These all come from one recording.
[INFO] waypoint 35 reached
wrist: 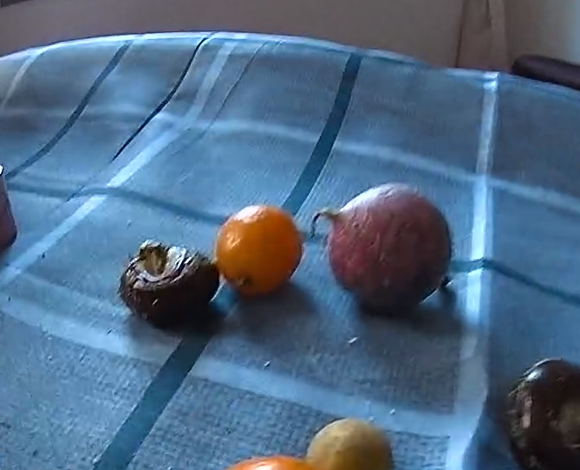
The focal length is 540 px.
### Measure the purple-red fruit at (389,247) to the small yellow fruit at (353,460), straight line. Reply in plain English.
That's roughly 8.6 cm.

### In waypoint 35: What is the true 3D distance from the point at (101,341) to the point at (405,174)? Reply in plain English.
About 21.1 cm, straight-line.

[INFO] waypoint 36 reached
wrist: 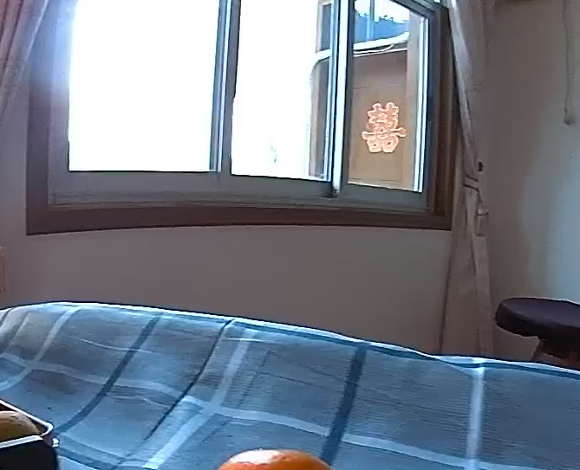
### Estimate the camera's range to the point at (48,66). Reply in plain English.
Close to 119.4 cm.

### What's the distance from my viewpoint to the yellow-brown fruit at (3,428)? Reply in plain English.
Maybe 15.2 cm.

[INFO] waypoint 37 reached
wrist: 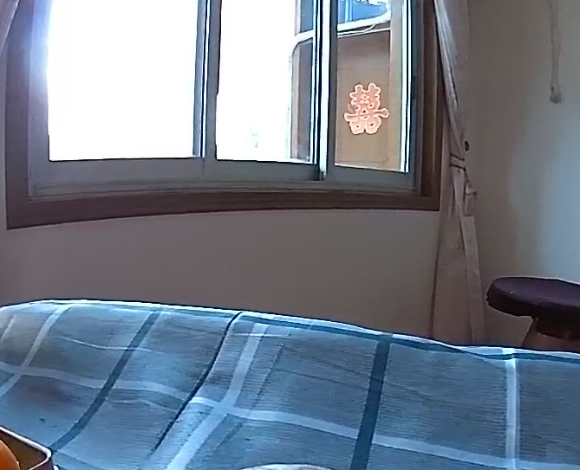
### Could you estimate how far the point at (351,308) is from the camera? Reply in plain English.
I'd estimate 202.8 cm.

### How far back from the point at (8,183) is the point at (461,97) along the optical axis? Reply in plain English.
Around 116.3 cm, I think.

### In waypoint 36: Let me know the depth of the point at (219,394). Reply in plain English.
About 41.9 cm.

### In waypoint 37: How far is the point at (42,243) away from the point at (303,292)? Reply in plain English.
Just about 93.1 cm.

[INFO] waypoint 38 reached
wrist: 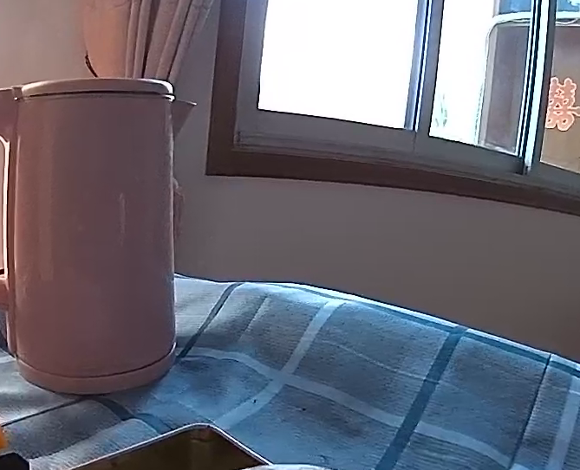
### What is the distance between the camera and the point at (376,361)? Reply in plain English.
Around 38.1 cm.

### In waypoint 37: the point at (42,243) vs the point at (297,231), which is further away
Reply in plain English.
Probably the point at (297,231).

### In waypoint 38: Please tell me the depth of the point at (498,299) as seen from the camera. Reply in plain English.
It's roughly 169.1 cm from the lens.

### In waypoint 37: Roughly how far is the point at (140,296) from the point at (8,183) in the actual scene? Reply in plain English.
About 47.7 cm apart.

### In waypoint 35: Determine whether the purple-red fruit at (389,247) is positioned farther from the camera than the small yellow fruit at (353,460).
Yes.

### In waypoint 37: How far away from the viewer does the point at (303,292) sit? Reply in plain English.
Roughly 183.7 cm from the viewpoint.

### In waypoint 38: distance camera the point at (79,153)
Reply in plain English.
The camera is 34.4 cm from the point at (79,153).

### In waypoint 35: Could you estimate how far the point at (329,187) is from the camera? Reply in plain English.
About 31.2 cm from the camera.

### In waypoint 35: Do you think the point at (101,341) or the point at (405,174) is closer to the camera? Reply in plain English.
It's the point at (101,341).

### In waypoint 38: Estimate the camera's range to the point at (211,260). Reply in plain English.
120.1 cm, roughly.

